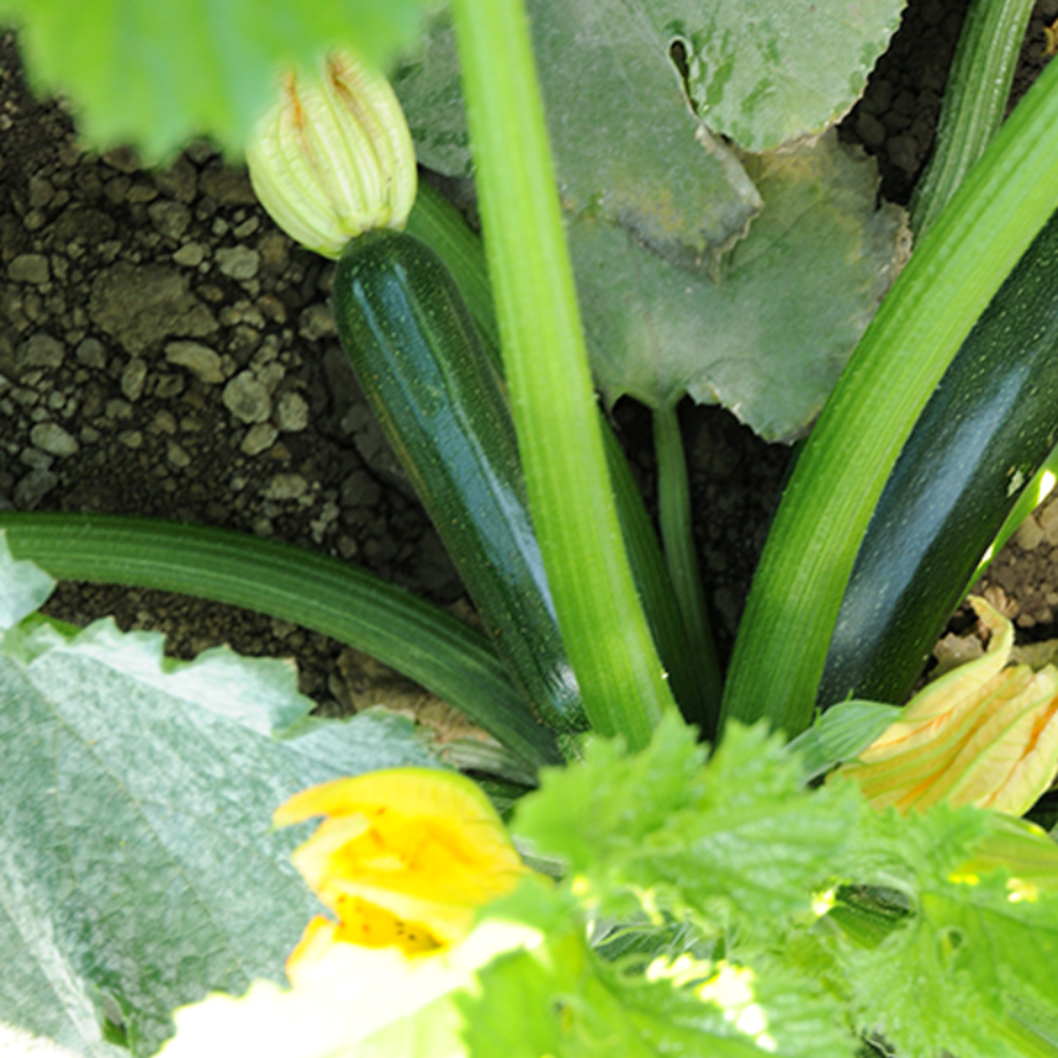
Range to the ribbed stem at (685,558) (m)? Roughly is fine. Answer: 0.75
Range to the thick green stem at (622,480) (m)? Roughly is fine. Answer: 0.72
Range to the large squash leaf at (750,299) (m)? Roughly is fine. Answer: 0.73
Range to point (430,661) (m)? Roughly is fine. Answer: 0.72
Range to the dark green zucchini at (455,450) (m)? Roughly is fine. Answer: 0.65
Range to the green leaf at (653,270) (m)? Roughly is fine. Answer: 0.73
